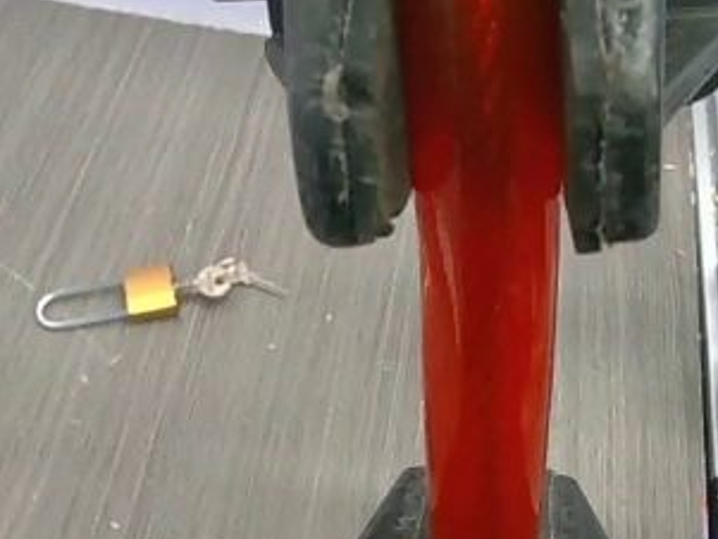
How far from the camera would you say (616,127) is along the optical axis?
6.0cm

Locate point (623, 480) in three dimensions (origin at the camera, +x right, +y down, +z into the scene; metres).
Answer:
(0.138, 0.110, 0.470)

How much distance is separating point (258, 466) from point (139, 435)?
0.062 m

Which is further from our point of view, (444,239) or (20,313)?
(20,313)

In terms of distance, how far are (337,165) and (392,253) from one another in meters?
0.502

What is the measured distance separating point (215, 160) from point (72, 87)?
0.376ft

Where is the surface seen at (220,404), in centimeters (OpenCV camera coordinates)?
(-7.1, 7.1, 49.7)

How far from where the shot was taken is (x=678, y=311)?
21.46 inches

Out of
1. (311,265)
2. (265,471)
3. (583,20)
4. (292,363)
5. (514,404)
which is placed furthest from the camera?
(311,265)

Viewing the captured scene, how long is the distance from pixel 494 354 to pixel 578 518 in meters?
0.042

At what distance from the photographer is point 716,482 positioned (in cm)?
46.8

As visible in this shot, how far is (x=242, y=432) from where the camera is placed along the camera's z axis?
0.486 metres

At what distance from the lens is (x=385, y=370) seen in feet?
1.681

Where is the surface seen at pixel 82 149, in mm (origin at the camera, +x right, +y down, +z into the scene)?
(-167, -72, 615)

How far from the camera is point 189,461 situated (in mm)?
475

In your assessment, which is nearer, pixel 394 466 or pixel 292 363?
pixel 394 466

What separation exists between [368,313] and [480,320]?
1.497 ft

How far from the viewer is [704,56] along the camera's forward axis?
12.2 cm

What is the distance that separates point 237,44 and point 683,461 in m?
0.417

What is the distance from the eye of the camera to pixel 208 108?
64.3cm

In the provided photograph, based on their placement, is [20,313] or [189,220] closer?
[20,313]

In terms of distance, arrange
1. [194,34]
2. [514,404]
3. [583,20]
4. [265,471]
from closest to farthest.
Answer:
1. [583,20]
2. [514,404]
3. [265,471]
4. [194,34]

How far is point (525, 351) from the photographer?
0.084m
